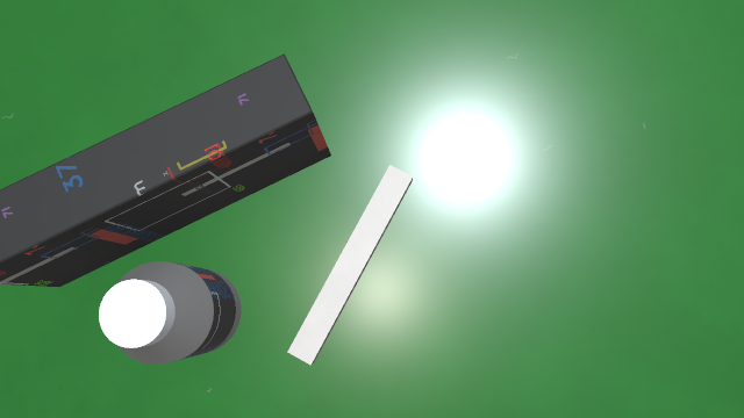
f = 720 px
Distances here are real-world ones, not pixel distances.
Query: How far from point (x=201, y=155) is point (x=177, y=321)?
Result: 7.7 centimetres.
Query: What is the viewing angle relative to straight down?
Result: 8 deg.
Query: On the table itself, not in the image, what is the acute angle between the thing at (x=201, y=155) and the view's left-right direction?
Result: 26 deg.
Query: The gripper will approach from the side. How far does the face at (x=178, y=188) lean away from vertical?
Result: 0 deg.
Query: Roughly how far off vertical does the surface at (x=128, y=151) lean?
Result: 90 deg.
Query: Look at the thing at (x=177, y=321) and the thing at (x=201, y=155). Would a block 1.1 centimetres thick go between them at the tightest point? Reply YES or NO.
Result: YES.
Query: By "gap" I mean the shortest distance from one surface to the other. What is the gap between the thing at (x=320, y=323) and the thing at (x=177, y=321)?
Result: 3.5 centimetres.
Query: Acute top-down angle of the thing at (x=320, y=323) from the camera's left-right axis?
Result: 62 deg.
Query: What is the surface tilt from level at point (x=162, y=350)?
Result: 62 deg.
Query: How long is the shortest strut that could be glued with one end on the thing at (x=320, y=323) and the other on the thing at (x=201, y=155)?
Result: 3.5 centimetres.
